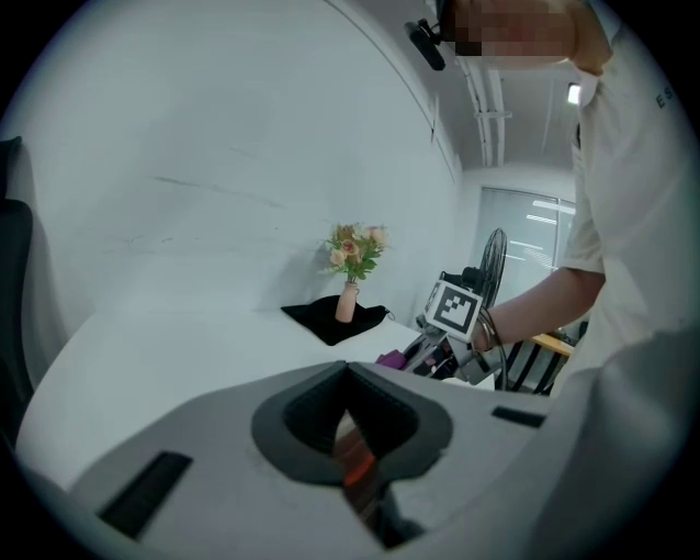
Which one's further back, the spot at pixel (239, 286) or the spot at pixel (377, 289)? The spot at pixel (377, 289).
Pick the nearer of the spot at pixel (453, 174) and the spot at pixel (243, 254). The spot at pixel (243, 254).
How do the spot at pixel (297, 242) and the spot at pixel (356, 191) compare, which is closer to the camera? The spot at pixel (297, 242).
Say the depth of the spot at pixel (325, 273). ~612 millimeters.
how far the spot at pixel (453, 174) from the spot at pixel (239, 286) ~2274 millimeters.
